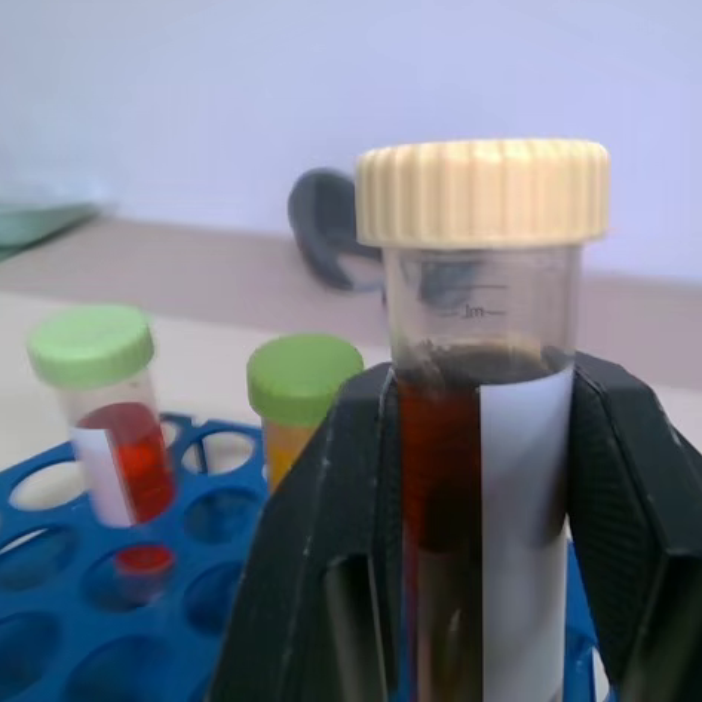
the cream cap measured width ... 12mm
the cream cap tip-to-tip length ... 32mm
